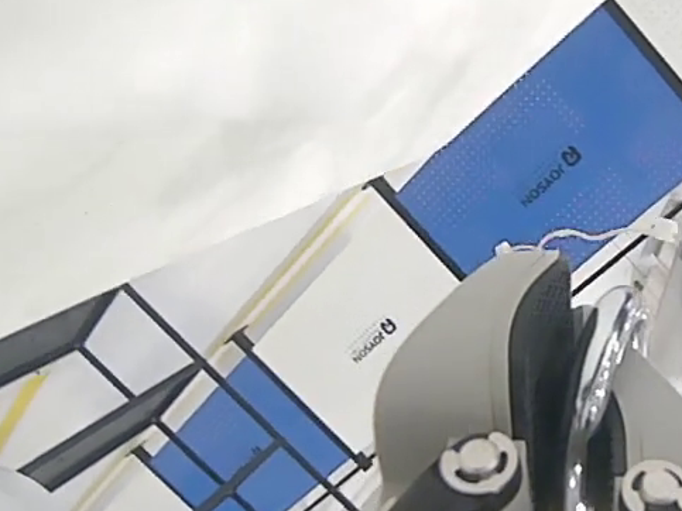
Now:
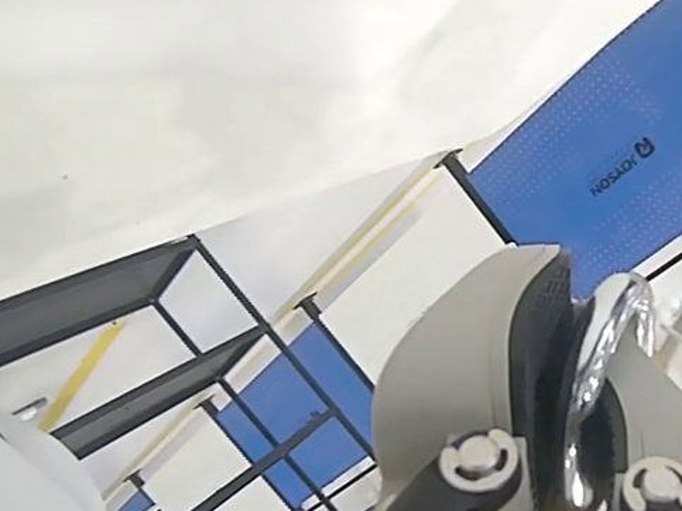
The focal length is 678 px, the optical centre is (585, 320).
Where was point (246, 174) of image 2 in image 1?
[224, 206]
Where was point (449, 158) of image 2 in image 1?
[377, 180]
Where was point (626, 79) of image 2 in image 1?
[548, 90]
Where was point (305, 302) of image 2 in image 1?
[237, 336]
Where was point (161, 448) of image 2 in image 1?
[93, 500]
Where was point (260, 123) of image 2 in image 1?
[243, 159]
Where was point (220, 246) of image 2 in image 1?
[151, 286]
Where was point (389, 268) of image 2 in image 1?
[322, 294]
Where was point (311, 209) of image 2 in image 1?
[238, 239]
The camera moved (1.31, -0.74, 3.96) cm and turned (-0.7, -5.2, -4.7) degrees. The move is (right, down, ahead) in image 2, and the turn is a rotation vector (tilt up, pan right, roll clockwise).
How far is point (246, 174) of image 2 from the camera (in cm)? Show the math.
Match in image 1: (224, 206)
Lens distortion: small
With the camera's turn undone = (224, 206) rotated by (0.7, 5.2, 4.7) degrees = (309, 177)
Disparity in x = 309 - 246 = 63 px
Pixels from centre = 309 - 585 = -276 px
Depth = (focal length * move right - pixels from centre * move ahead) / disparity = (678 * 1.31 - (-276) * 3.96) / 63 = (888.18 - (-1092.96)) / 63 = 1981.14 / 63 = 31.4 cm
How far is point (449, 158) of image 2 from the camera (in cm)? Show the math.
Match in image 1: (377, 180)
Lens distortion: small
With the camera's turn undone = (377, 180) rotated by (0.7, 5.2, 4.7) degrees = (454, 161)
Disparity in x = 454 - 449 = 5 px, too small to triangulate
Depth by eye ≈ 371.3 cm
